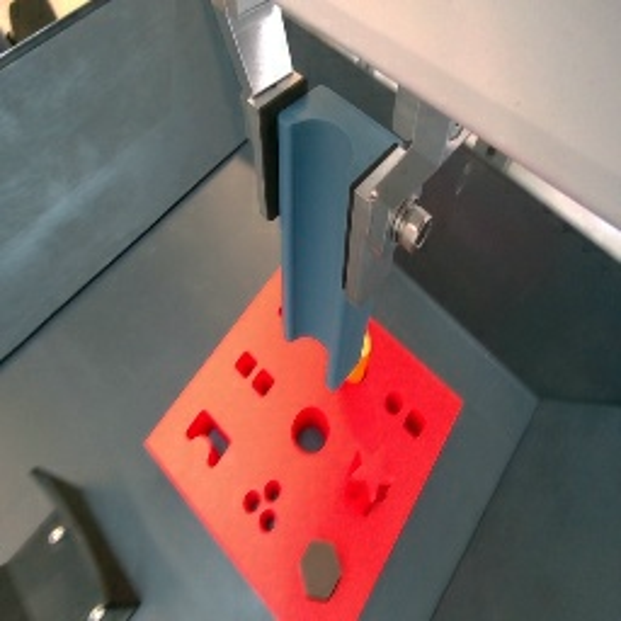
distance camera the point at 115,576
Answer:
35.0 cm
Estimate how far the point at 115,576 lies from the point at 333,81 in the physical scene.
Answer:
46.9 cm
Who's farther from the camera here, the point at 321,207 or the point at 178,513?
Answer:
the point at 178,513
